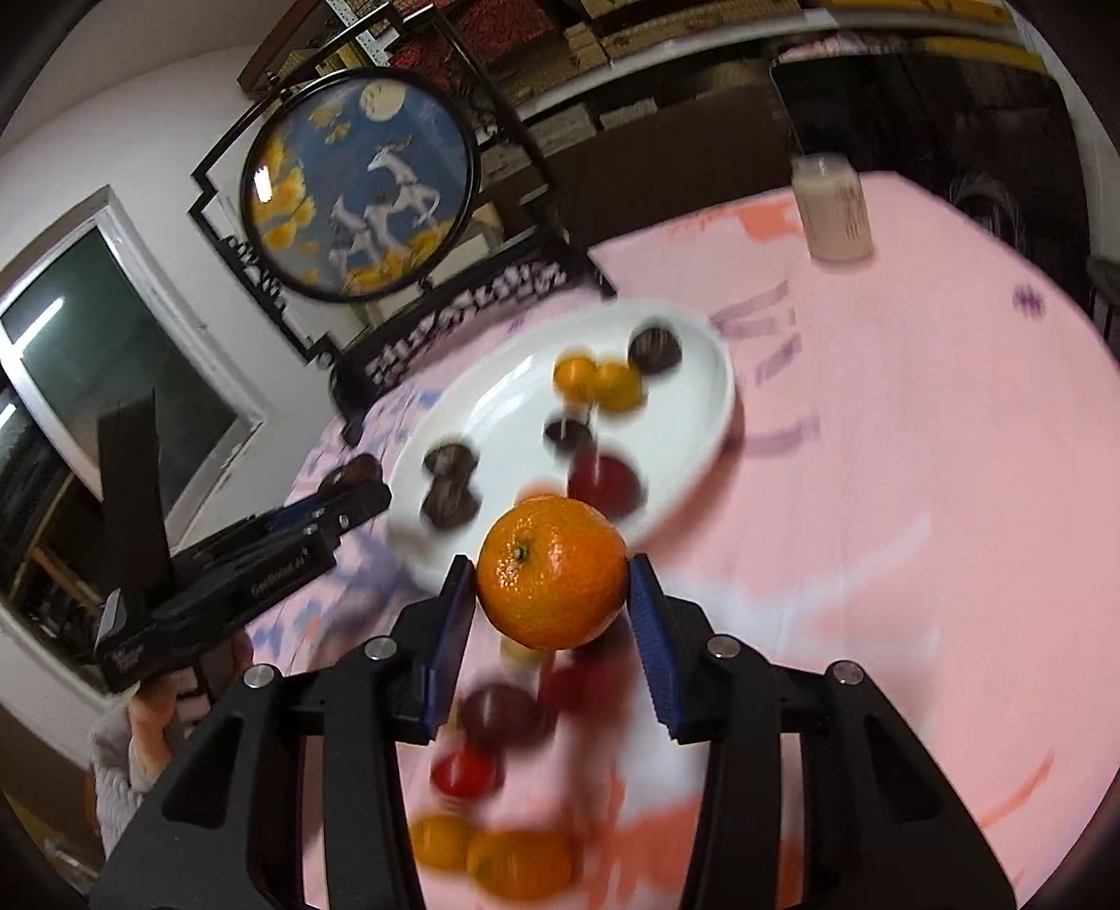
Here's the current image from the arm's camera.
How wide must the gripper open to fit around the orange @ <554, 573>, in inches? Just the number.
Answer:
1.7
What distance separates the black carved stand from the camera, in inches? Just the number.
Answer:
19.2
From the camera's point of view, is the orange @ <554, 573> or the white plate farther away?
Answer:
white plate
